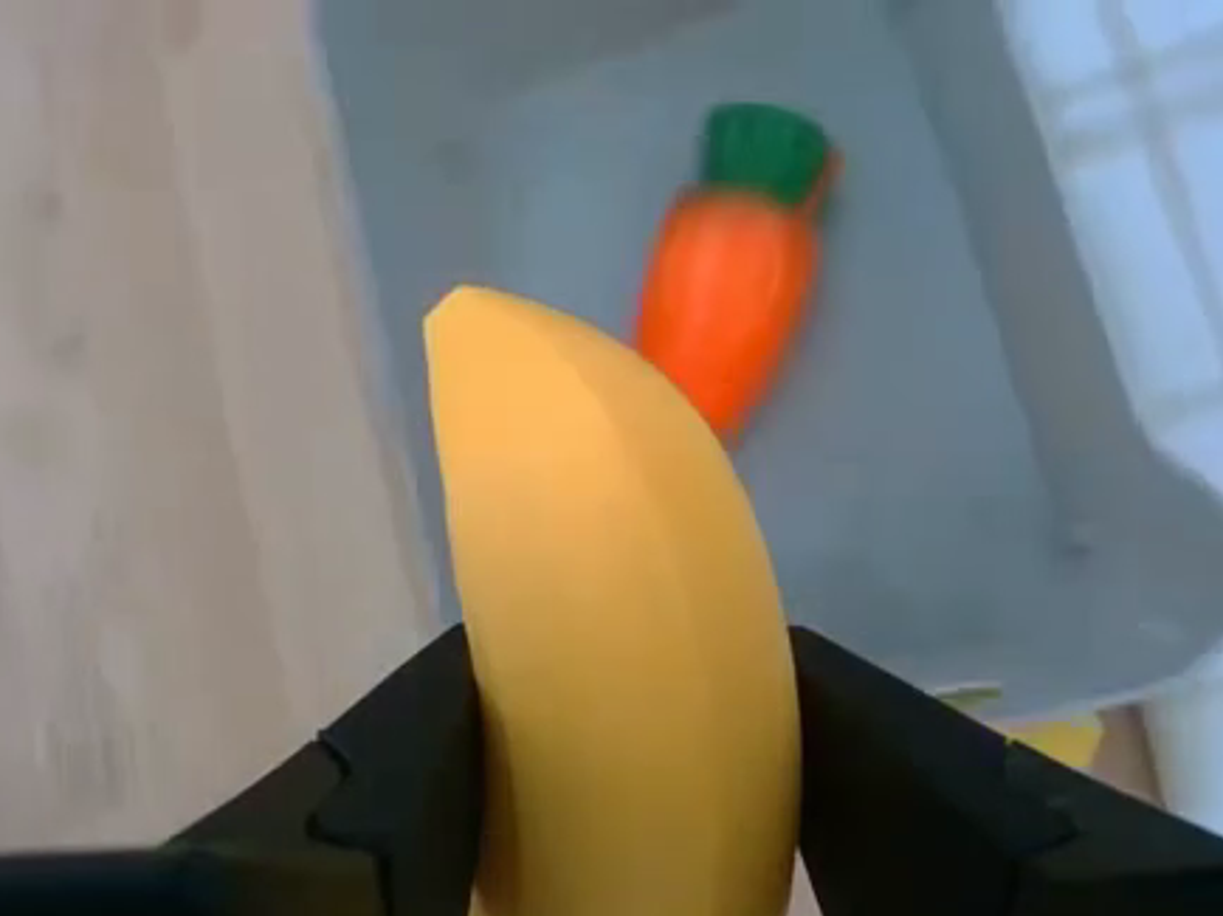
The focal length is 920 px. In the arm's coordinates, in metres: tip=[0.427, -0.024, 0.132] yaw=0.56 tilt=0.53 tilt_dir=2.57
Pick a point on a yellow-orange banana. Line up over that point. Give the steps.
Yellow-orange banana: pixel (610, 624)
Going straight down, the gripper lands at: (644, 675)
Offset right in the picture ≈ 0.002 m
Offset up in the picture ≈ 0.006 m
Picture right, in the arm's axes = (cos(yaw), sin(yaw)) = (cos(0.56), sin(0.56)) = (0.847, 0.531)
Picture up, in the arm's axes = (-sin(yaw), cos(yaw)) = (-0.531, 0.847)
Move = offset right × picture right + offset up × picture up = 0.002 × (0.847, 0.531) + 0.006 × (-0.531, 0.847) = (-0.001, 0.006) m
Target = tip + move = (0.427, -0.024) + (-0.001, 0.006) = (0.426, -0.018) m
Distance to move = √((-0.001)² + 0.006²) = 0.006 m
Lined up before the move (within 0.02 m)? 0.006 < 0.02, so yes
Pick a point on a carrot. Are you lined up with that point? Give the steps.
Carrot: pixel (731, 271)
Going straight down, the gripper lands at: (644, 675)
Offset right in the picture ≈ 0.006 m
Offset up in the picture ≈ 0.085 m
Picture right, in the arm's axes = (cos(yaw), sin(yaw)) = (cos(0.56), sin(0.56)) = (0.847, 0.531)
Picture up, in the arm's axes = (-sin(yaw), cos(yaw)) = (-0.531, 0.847)
Move = offset right × picture right + offset up × picture up = 0.006 × (0.847, 0.531) + 0.085 × (-0.531, 0.847) = (-0.040, 0.075) m
Target = tip + move = (0.427, -0.024) + (-0.040, 0.075) = (0.387, 0.051) m
Distance to move = √((-0.040)² + 0.075²) = 0.085 m
Lined up (within 0.02 m)? 0.085 ≥ 0.02, so no
